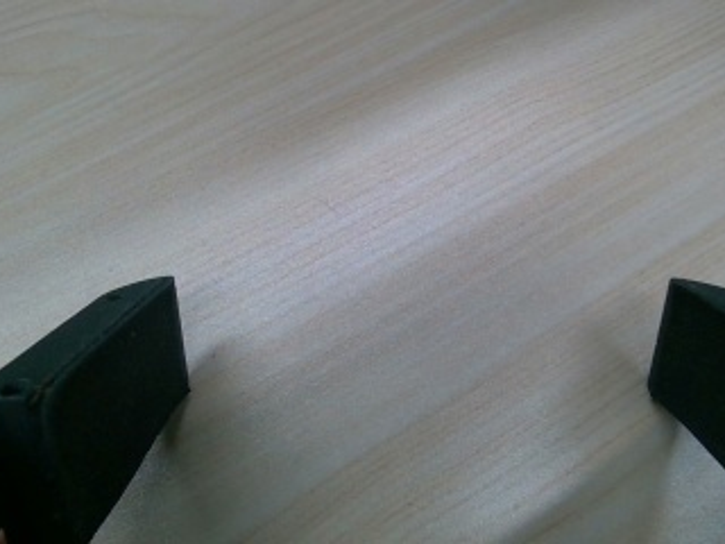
The spot at [345, 141] has a depth from the camera of 12.6cm.
Between the spot at [592, 75] and the spot at [474, 411], the lens is nearest to the spot at [474, 411].
From the lens, the spot at [186, 250] is about 11.4cm away.
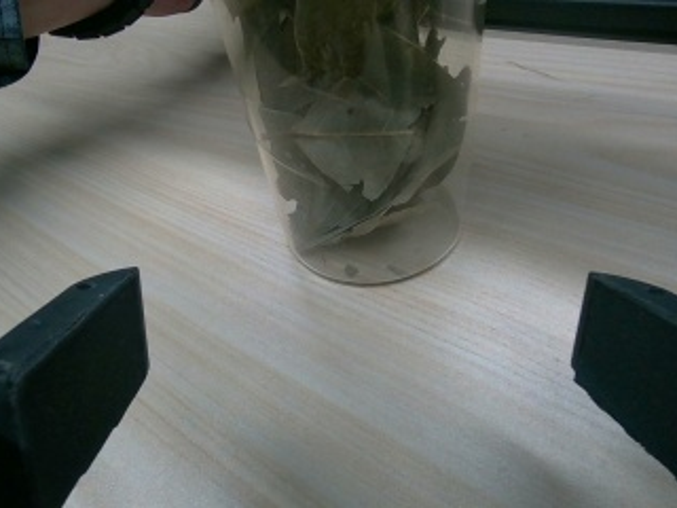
The spot at [267, 348] has a depth from the camera of 14.0cm.
Between the spot at [381, 280] and the spot at [309, 441], the lens is nearest to the spot at [309, 441].
From the lens, the spot at [318, 367] is about 13.4cm away.
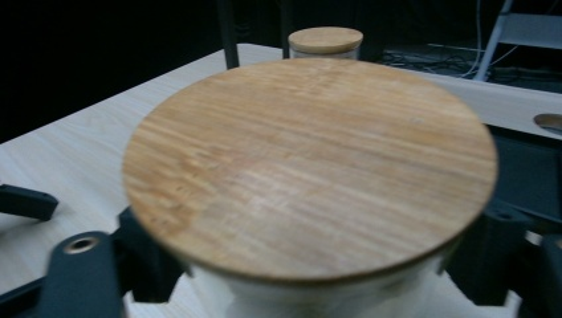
The spot at [122, 129] has a depth from the camera of 36.9cm.
Between the spot at [400, 39] and the spot at [162, 93], the lens is nearest to the spot at [162, 93].
From the lens, the spot at [324, 182] is about 5.7cm away.
